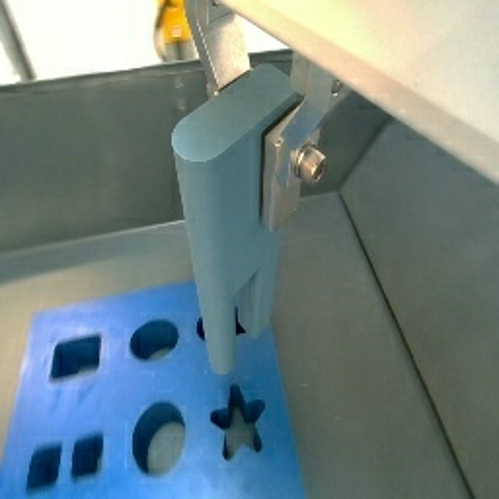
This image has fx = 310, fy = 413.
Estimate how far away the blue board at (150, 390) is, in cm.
27.0
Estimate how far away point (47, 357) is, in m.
0.276
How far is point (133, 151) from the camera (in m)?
0.368
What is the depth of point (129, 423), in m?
0.249
